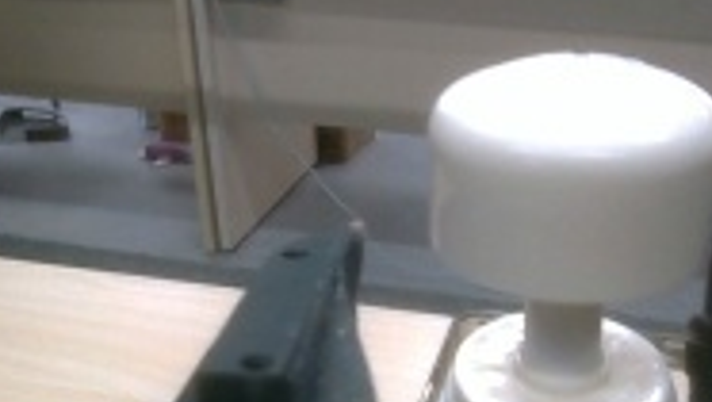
Query: is point x=694, y=36 more distant from the lens than point x=239, y=13
Result: No
Query: What's the spatial distance between point x=89, y=335 and point x=694, y=36, in centimeters?
Result: 122 centimetres
Query: Check which of point x=59, y=185 and point x=93, y=346 is farther from the camera.
Result: Point x=59, y=185
